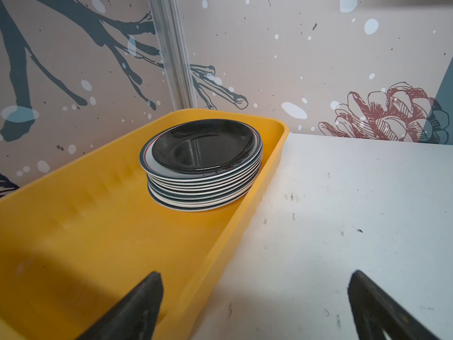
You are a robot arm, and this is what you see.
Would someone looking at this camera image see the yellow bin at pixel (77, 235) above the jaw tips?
Yes.

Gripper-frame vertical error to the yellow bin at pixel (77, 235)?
You'd move 9.4 cm down.

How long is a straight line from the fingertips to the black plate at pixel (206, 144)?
It measures 24.8 cm.

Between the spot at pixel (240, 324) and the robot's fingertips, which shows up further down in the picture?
In the picture, the spot at pixel (240, 324) appears further down.

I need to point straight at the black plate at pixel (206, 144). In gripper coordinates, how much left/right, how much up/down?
Shift 7.3 cm left and 2.1 cm down.

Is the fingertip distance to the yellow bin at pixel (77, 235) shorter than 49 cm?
Yes

